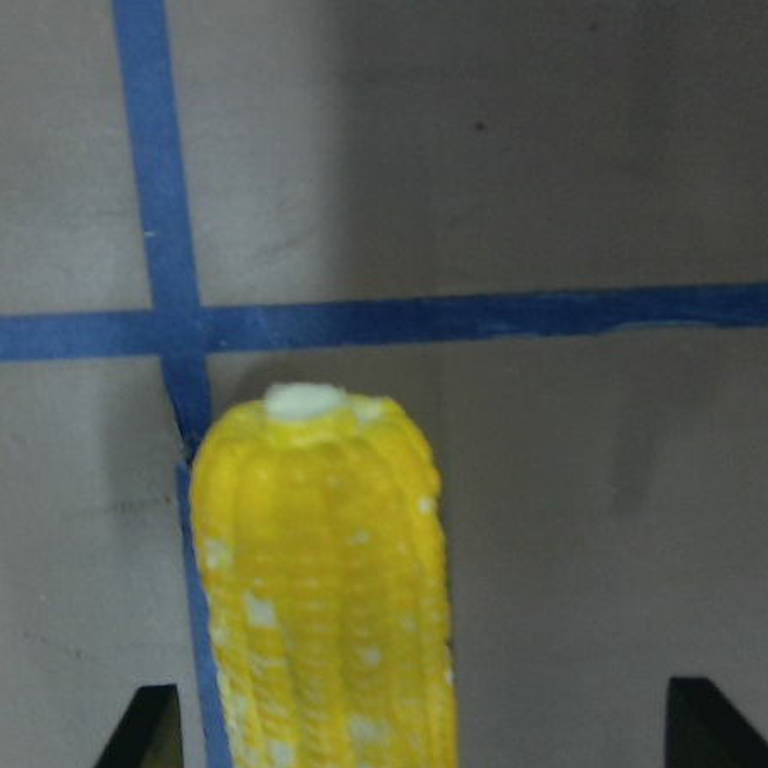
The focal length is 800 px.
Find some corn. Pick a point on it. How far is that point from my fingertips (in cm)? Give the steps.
Where the fingertips would meet: at (416, 701), depth ≈ 16.0 cm
Corn: at (325, 602), depth ≈ 14.0 cm
Ahead = object depth - fingertip depth = 14.0 - 16.0 = -2.0 cm
Right of the fingertips ≈ -1.8 cm
Down from the fingertips ≈ -2.5 cm
Straight-line distance = √(ahead² + right² + down²) = √((-2.0)² + (-1.8)² + (-2.5)²) = 3.7 cm
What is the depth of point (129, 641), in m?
0.195
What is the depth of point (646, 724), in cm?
21.4
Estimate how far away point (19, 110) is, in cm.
15.6
